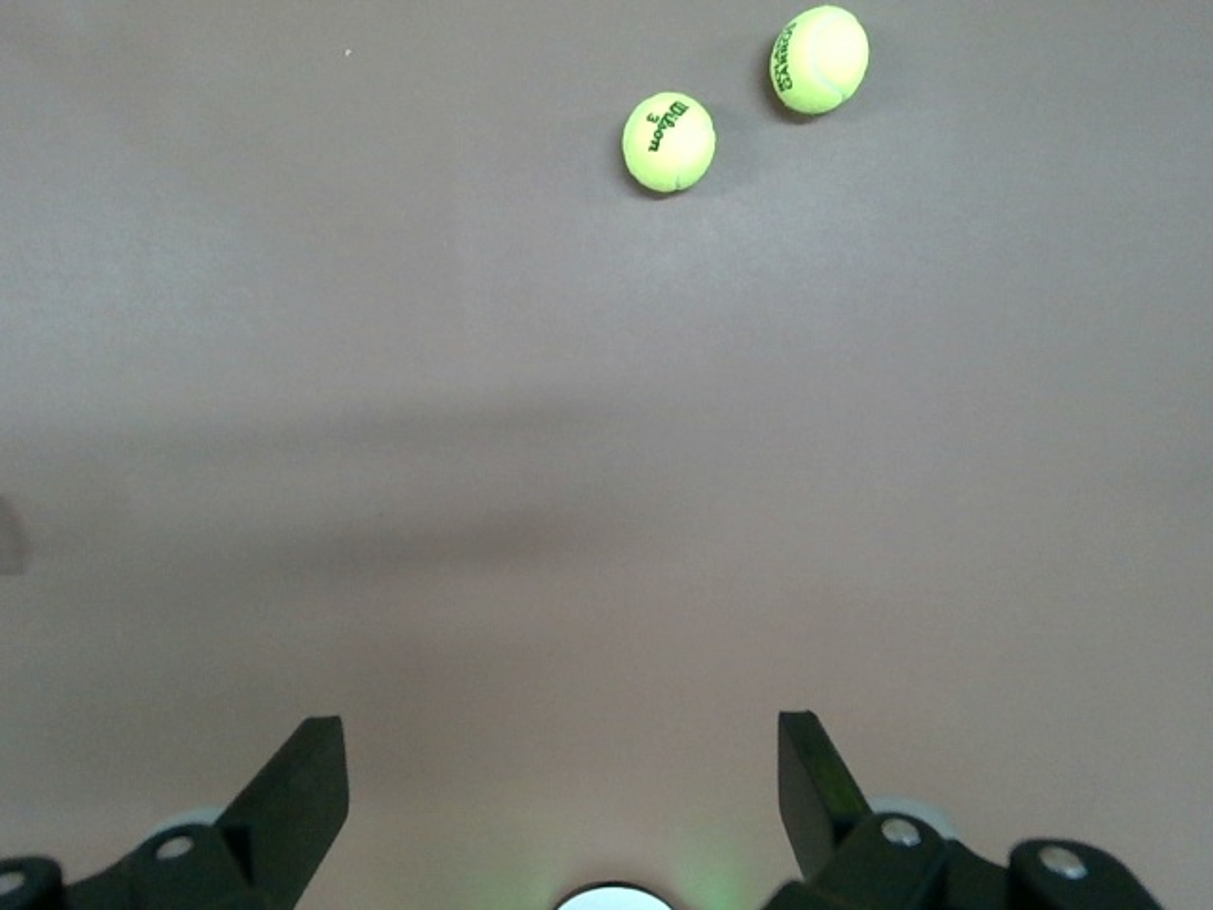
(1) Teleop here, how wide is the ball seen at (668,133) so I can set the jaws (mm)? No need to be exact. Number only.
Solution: 65
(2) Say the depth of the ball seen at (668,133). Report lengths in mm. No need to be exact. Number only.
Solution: 517
